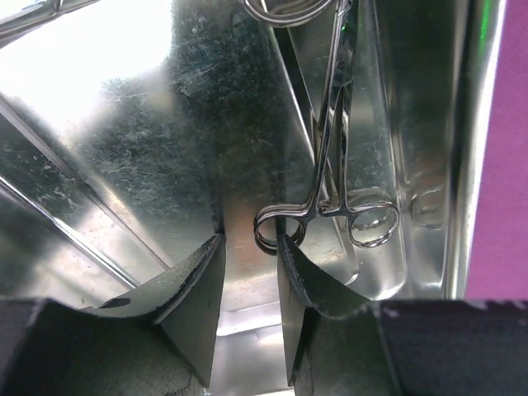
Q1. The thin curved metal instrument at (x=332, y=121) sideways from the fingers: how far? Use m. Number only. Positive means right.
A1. 0.028

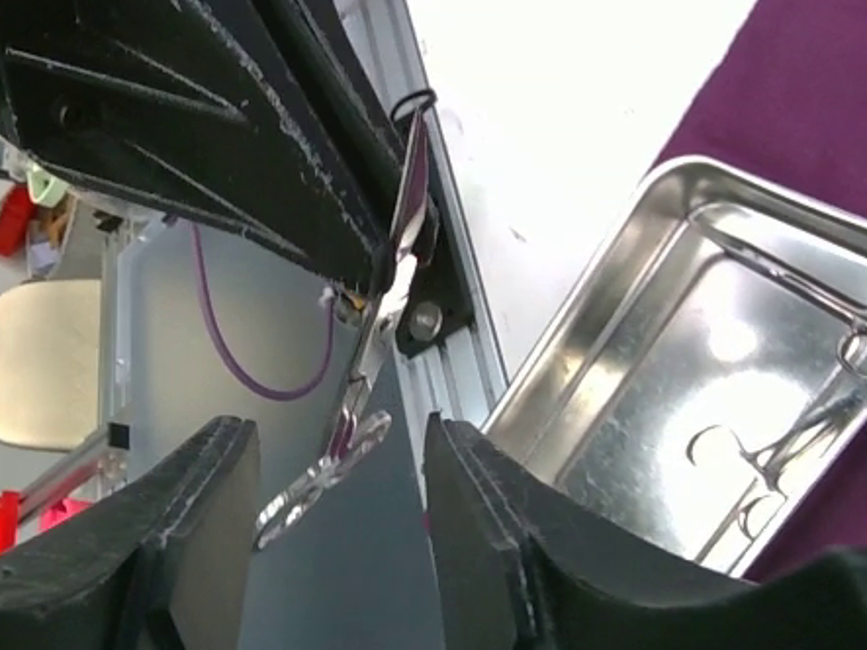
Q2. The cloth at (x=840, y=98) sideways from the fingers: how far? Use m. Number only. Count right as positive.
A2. 0.256

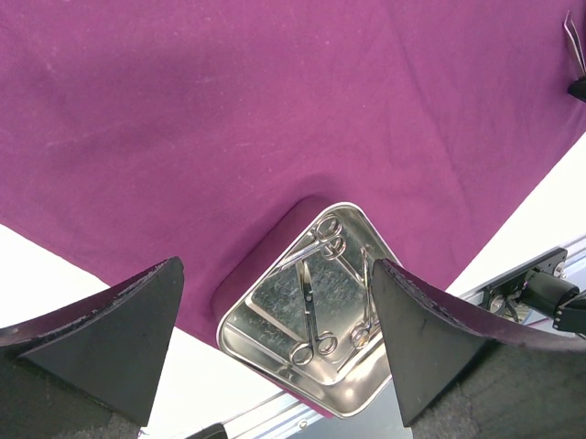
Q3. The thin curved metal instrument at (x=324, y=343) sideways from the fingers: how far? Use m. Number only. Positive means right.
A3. 0.041

